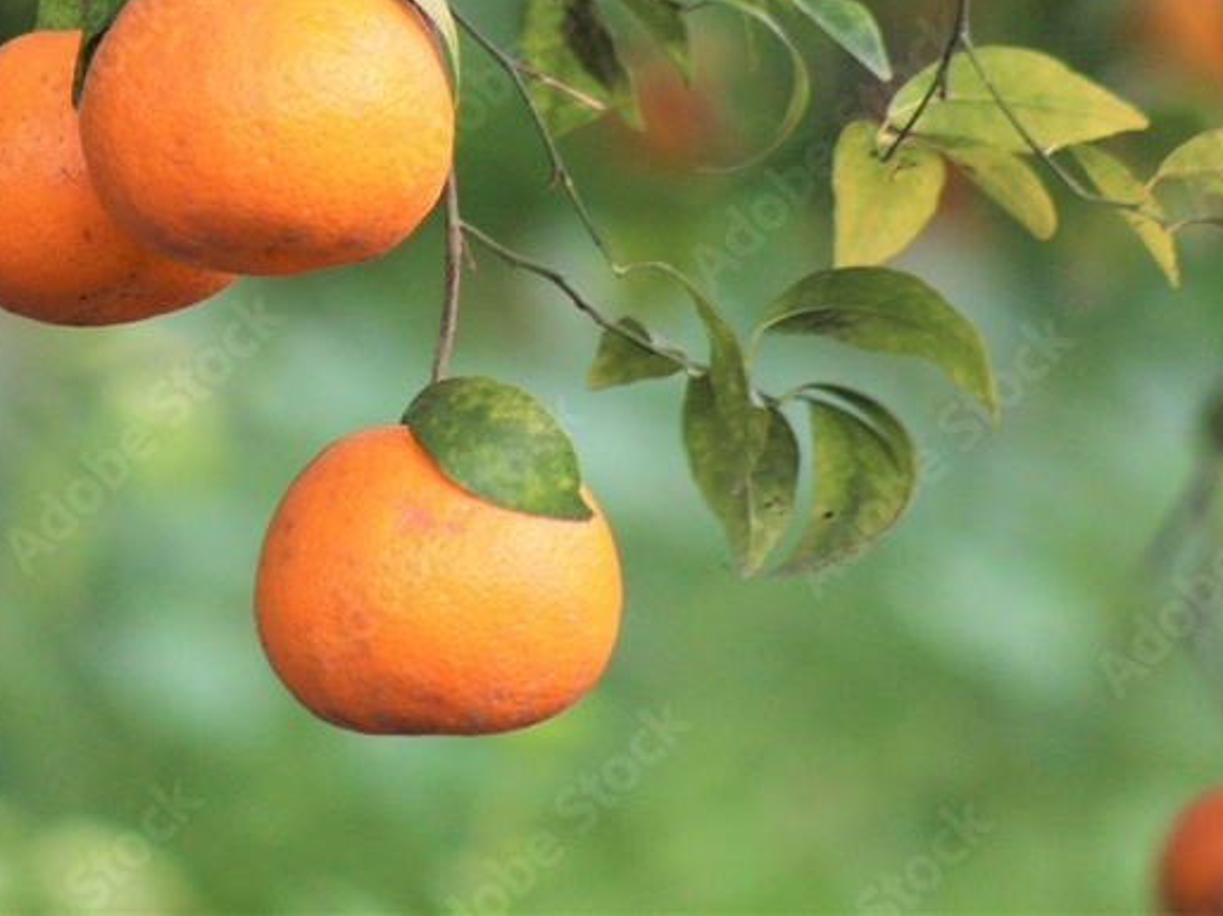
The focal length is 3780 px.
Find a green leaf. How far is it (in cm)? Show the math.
Position in the image: (1012, 103)
Opposite edges: (895, 96), (1143, 115)
Size in pixels = sqrt((1143 - 895)**2 + (115 - 96)**2) = 249 px
True size ~ 5.1 cm
Depth = focal length * true size / size in pixels = 3780 * 5.1 / 249 = 77.4 cm
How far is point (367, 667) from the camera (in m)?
0.717
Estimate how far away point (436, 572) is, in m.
0.713
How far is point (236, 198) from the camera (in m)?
0.676
